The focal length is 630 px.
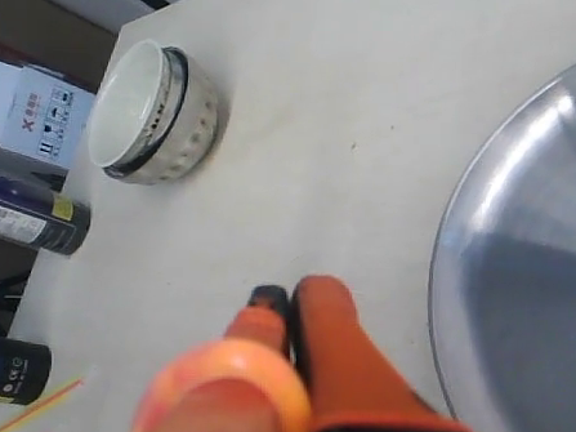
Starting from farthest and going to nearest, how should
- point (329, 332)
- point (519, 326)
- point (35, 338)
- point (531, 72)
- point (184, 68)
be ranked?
point (35, 338), point (184, 68), point (531, 72), point (519, 326), point (329, 332)

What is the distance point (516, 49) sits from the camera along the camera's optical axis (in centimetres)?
38.8

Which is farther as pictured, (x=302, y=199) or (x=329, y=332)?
(x=302, y=199)

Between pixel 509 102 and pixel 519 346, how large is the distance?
0.474ft

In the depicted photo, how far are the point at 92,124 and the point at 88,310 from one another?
0.615ft

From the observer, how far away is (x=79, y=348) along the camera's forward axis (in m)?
0.628

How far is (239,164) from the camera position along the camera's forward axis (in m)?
0.550

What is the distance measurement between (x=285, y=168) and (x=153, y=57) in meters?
0.162

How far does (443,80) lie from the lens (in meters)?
0.420

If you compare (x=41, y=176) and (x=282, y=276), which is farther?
(x=41, y=176)

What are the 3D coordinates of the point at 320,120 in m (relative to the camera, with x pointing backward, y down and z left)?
(-0.495, -0.075, -0.025)

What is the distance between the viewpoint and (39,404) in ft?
2.104

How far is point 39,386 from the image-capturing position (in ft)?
2.057

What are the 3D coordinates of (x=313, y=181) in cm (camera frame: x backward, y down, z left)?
(-47.7, -2.6, -1.9)

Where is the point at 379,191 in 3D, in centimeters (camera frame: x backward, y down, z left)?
(-42.8, -1.7, -6.2)

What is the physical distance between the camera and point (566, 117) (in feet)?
1.109

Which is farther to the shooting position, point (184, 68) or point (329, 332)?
point (184, 68)

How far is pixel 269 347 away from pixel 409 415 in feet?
0.076

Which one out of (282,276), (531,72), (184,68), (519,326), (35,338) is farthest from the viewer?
(35,338)

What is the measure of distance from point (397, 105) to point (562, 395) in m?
0.217

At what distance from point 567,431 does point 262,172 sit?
30.1 centimetres

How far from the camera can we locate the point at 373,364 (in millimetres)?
90

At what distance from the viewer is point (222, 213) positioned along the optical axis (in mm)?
544
